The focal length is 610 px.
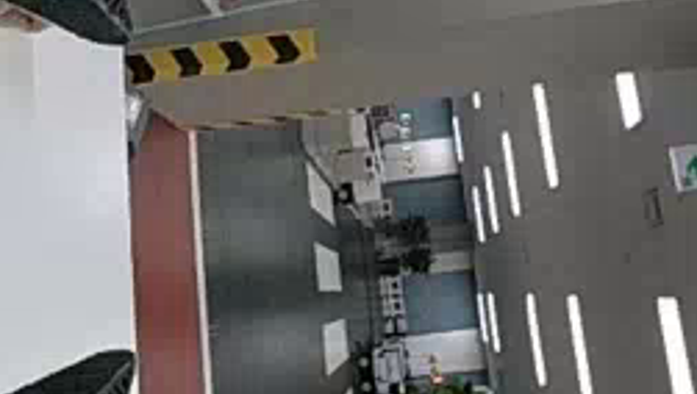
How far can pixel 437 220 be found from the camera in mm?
11034

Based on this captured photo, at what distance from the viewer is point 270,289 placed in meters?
4.796

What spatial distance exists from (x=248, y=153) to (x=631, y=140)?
2.826m

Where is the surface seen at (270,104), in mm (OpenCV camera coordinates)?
(-356, -430, 2807)

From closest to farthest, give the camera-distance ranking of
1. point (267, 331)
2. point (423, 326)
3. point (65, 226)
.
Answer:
1. point (65, 226)
2. point (267, 331)
3. point (423, 326)

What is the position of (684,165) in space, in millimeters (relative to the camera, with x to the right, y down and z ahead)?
(1687, -160, 2943)

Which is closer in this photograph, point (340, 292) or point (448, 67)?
point (448, 67)

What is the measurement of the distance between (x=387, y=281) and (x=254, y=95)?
8.567 m

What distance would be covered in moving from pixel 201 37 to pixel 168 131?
36.09 inches

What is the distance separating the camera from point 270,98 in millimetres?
2750

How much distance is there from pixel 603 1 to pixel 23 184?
218.4cm

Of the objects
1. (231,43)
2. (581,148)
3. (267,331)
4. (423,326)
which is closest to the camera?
(231,43)

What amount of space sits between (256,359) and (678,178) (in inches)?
112.53

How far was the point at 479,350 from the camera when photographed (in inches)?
414.81

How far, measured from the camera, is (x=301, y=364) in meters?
5.502

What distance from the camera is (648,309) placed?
4.276m

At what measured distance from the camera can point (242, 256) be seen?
4170mm

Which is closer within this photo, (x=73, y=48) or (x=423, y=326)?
(x=73, y=48)

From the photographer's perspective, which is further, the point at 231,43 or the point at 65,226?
the point at 231,43

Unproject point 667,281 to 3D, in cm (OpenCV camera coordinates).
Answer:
(210.9, 56.0, 388.1)

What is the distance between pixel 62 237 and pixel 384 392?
31.518 feet

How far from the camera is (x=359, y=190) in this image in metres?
9.335

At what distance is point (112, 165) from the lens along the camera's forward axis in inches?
22.58
